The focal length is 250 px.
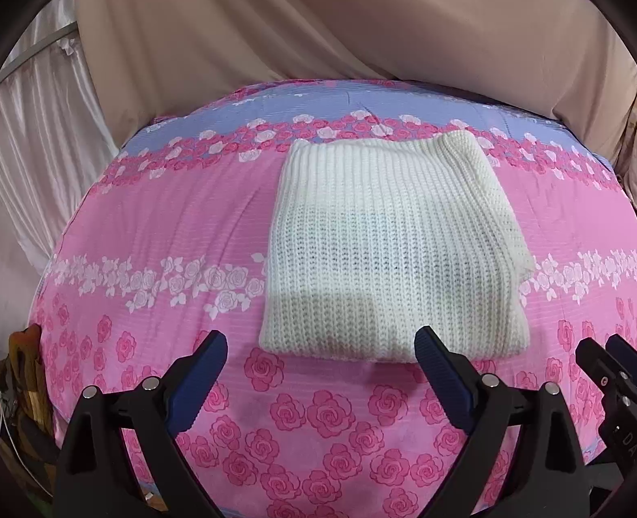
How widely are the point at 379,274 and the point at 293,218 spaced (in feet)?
0.266

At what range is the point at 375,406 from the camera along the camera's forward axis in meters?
0.174

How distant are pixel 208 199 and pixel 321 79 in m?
0.497

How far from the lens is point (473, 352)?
0.148 meters

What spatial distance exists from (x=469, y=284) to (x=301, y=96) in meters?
0.505

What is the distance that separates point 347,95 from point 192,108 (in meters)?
0.483

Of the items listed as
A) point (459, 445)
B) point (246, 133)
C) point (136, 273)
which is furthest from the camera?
point (246, 133)

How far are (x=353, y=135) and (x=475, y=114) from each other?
306mm

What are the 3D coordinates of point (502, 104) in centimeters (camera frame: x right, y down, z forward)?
(49.0, -41.4, 42.2)

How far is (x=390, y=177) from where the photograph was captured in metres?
0.215

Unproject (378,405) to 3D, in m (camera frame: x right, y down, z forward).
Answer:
(0.049, 0.121, 0.174)

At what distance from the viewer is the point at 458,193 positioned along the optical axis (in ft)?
0.650

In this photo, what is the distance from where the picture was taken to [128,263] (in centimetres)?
27.5

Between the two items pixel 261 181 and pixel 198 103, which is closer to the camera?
pixel 261 181

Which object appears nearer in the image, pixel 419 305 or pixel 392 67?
pixel 419 305

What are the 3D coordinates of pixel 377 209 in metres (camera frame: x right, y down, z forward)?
(0.049, -0.041, 0.199)

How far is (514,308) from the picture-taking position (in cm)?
13.6

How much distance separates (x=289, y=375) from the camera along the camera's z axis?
19.4 cm

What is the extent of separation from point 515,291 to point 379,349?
4.50 inches

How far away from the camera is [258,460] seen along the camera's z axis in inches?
6.06

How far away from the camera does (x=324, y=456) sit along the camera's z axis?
15.4 cm

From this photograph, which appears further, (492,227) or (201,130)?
(201,130)

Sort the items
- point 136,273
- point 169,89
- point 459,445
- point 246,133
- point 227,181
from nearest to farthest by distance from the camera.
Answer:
1. point 459,445
2. point 136,273
3. point 227,181
4. point 246,133
5. point 169,89
